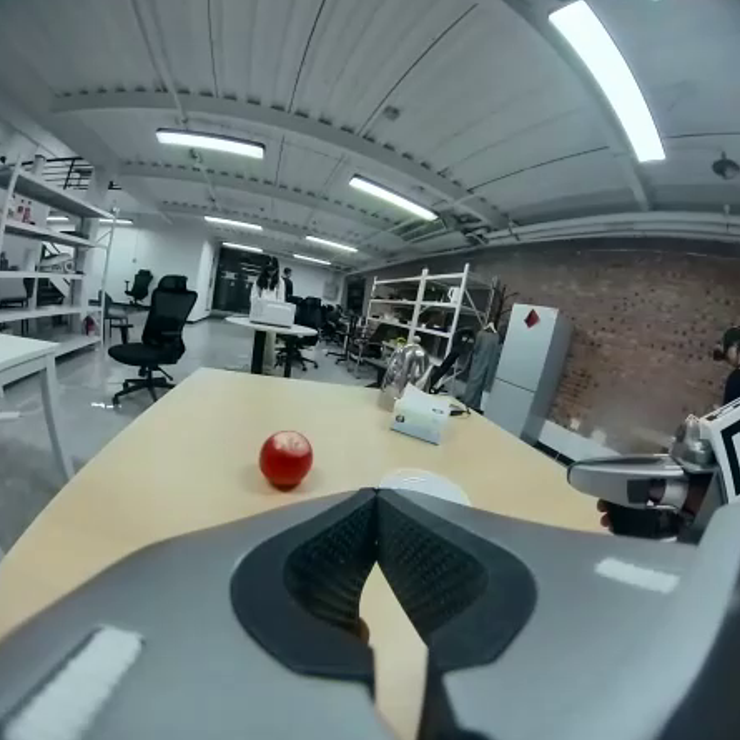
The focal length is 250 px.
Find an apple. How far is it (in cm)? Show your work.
Location: (286, 459)
Opposite edges: (262, 444), (307, 473)
Size in pixels = √((307 − 262)² + (473 − 444)²) = 54 px
Actual size ≈ 7.4 cm
Distance from the camera = focal length × actual size / size in pixels = 250 × 7.4 / 54 = 34.3 cm
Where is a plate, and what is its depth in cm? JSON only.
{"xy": [429, 486], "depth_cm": 40.2}
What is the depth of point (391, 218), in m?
4.069
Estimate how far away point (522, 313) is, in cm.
234.7
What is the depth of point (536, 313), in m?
2.222
